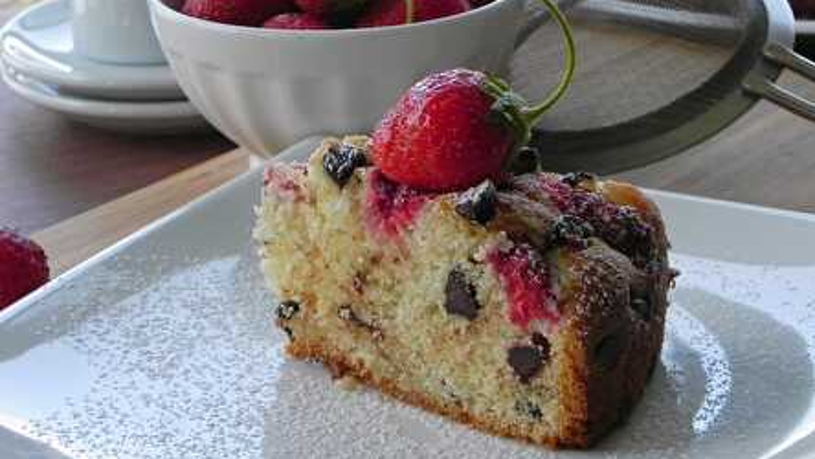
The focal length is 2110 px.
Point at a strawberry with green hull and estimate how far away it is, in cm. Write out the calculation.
Location: (461, 125)
Edge pixels: (384, 173), (575, 54)
Span in the image = sqrt((575 - 384)^2 + (173 - 54)^2) = 225 px
True span ≈ 5.5 cm
Distance from the camera = focal length * true span / span in the image = 2110 * 5.5 / 225 = 51.6 cm
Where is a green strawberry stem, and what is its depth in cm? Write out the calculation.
Location: (514, 101)
Edge pixels: (507, 164), (558, 10)
Span in the image = sqrt((558 - 507)^2 + (164 - 10)^2) = 162 px
True span ≈ 4.0 cm
Distance from the camera = focal length * true span / span in the image = 2110 * 4.0 / 162 = 52.1 cm
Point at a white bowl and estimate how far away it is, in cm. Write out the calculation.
Location: (320, 67)
Edge pixels: (177, 78), (511, 52)
Span in the image = sqrt((511 - 177)^2 + (78 - 52)^2) = 335 px
True span ≈ 10.2 cm
Distance from the camera = focal length * true span / span in the image = 2110 * 10.2 / 335 = 64.2 cm
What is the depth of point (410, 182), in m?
0.52
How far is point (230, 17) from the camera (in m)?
0.64
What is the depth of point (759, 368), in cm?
52.5
